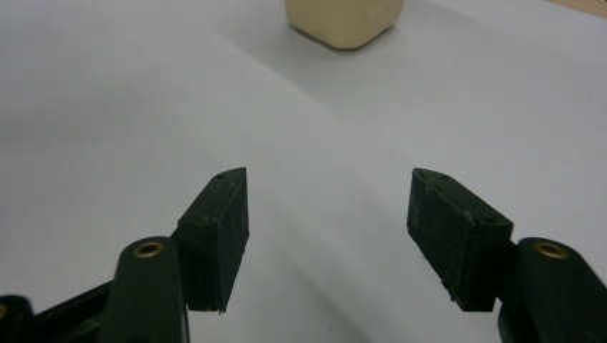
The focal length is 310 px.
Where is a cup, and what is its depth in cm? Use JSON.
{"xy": [344, 22], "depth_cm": 22.9}
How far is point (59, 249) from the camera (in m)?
0.163
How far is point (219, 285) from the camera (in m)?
0.071
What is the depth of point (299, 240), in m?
0.163
